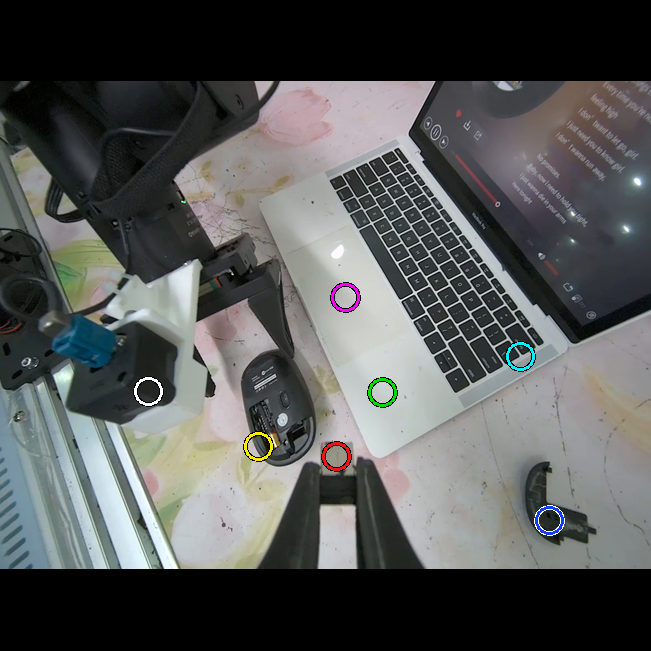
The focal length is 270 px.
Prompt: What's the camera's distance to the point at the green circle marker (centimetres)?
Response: Around 25.7 centimeters.

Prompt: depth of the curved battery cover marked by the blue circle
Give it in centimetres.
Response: Around 21.9 centimeters.

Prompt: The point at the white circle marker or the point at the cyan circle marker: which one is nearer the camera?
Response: The point at the white circle marker.

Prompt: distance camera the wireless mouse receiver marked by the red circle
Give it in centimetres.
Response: Around 9.9 centimeters.

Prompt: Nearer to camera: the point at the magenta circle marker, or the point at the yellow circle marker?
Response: The point at the yellow circle marker.

